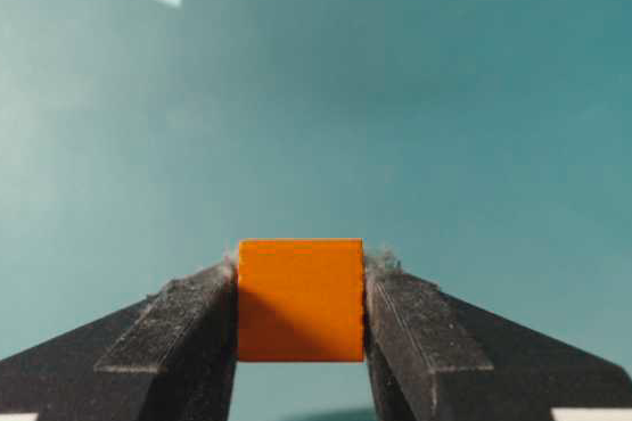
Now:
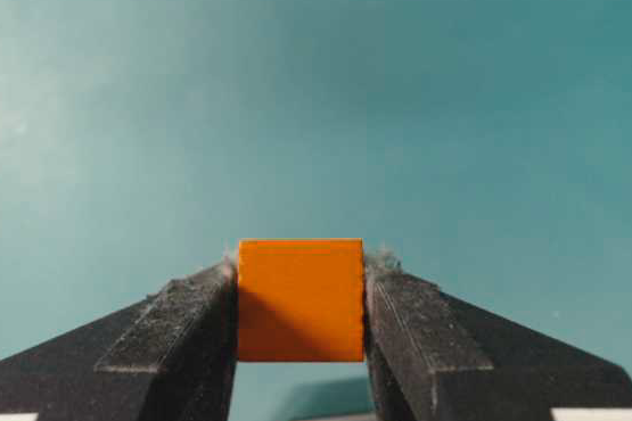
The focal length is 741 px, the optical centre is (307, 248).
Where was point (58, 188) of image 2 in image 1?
[33, 214]
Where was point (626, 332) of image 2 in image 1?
[622, 365]
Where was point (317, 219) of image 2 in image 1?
hidden
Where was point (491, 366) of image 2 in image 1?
on the gripper
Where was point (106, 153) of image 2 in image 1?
[83, 178]
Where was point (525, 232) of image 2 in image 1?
[518, 261]
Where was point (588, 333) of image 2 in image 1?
hidden
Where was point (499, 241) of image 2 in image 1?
[491, 271]
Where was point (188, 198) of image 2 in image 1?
[169, 225]
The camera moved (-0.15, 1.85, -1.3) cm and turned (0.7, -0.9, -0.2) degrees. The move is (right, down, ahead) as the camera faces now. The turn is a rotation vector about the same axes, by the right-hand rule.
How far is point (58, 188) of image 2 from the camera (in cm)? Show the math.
Match in image 1: (33, 214)
Lens distortion: small
Without the rotation = (33, 214) rotated by (-0.7, 0.9, 0.2) degrees = (46, 222)
Disparity in y = 222 - 188 = 34 px
Pixels from centre = 222 - 248 = -26 px
Depth = (focal length * move down - pixels from centre * move ahead) / disparity = (741 * 1.85 - (-26) * (-1.3)) / 34 = (1370.85 - 33.8) / 34 = 1337.05 / 34 = 39.3 cm
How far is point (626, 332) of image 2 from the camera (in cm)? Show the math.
Match in image 1: (622, 365)
Lens distortion: small
Without the rotation = (622, 365) rotated by (-0.7, 0.9, 0.2) degrees = (636, 376)
Disparity in y = 376 - 332 = 44 px
Pixels from centre = 376 - 248 = 128 px
Depth = (focal length * move down - pixels from centre * move ahead) / disparity = (741 * 1.85 - 128 * (-1.3)) / 44 = (1370.85 - (-166.4)) / 44 = 1537.25 / 44 = 34.9 cm
